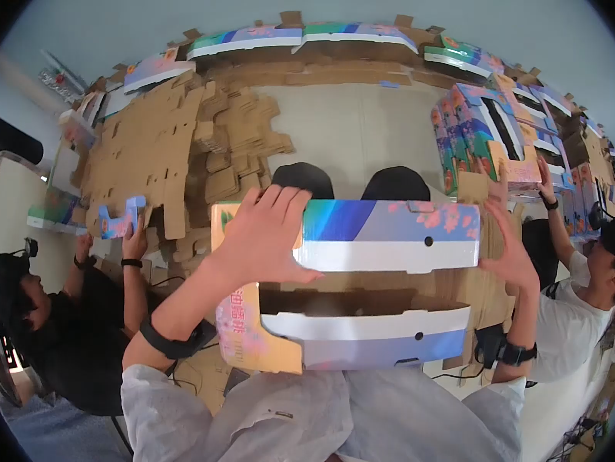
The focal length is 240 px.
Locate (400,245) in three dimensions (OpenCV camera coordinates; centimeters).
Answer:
(12.4, 2.0, 29.6)

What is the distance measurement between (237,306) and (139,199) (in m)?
0.599

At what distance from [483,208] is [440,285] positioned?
178 millimetres

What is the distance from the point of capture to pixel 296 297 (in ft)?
1.277

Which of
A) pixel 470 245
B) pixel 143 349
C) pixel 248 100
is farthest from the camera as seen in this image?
pixel 248 100

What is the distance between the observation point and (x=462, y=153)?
2.187ft

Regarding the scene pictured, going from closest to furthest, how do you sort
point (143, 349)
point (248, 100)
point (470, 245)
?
point (143, 349) → point (470, 245) → point (248, 100)

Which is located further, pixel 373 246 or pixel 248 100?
pixel 248 100

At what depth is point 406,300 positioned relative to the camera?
0.375 meters

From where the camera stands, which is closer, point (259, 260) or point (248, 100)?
point (259, 260)

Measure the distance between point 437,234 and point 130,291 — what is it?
750 millimetres

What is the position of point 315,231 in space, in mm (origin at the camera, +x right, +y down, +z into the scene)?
(11, 1, 301)

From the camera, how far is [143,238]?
0.614 metres

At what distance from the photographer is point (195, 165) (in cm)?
72.8

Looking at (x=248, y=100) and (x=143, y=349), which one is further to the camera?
(x=248, y=100)

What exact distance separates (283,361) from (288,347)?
0.029m

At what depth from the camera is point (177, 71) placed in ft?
2.414

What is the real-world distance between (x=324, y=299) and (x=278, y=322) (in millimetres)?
105

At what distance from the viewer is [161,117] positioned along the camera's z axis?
2.325ft

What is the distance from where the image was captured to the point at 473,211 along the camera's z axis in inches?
11.22

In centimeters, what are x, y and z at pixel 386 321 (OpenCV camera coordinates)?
(10.8, 12.4, 29.4)

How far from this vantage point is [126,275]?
0.546 m

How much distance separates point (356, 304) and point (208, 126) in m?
0.699
